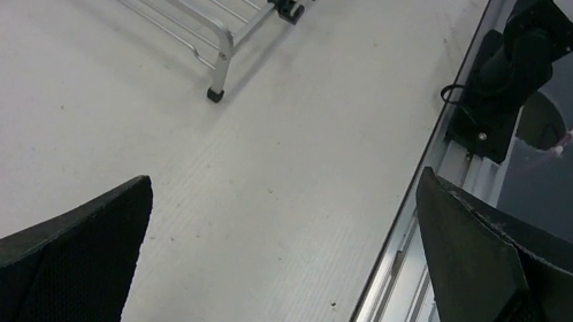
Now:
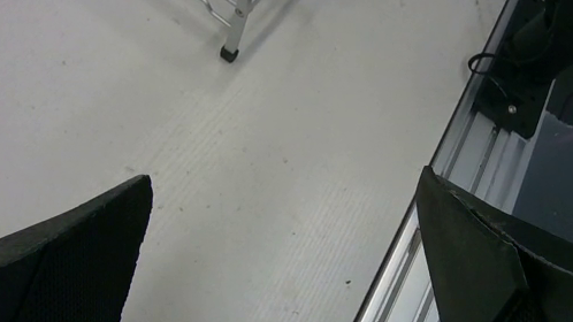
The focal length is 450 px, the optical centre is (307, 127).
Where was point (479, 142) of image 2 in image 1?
[453, 168]
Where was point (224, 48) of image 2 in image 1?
[211, 90]
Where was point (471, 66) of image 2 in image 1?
[443, 96]
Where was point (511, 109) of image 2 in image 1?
[482, 136]
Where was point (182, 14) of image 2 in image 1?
[171, 60]
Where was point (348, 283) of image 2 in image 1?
[333, 305]
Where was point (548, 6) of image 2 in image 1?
[506, 41]
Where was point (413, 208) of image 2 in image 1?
[394, 230]
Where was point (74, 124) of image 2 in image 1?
[71, 163]
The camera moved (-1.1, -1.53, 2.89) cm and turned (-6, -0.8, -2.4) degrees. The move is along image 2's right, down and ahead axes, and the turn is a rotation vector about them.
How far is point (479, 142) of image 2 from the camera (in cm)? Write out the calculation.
In image 1: (453, 168)
Lens distortion: small
Corrected for the turn = (453, 168) rotated by (6, 0.8, 2.4) degrees = (458, 127)
Shift in x = 458 - 479 = -21 px
Pixels from centre = 458 - 307 = 151 px
Depth = (focal length * move right - pixels from centre * move ahead) / shift = (450 * (-1.1) - 151 * 2.89) / (-21) = (-495 - 436.39) / (-21) = -931.39 / (-21) = 44.4 cm
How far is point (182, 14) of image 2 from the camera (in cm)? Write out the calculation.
In image 1: (171, 60)
Lens distortion: small
Corrected for the turn = (171, 60) rotated by (6, 0.8, 2.4) degrees = (179, 6)
Shift in y = 6 - 14 = -8 px, too small to triangulate
Estimated depth: about 41.4 cm
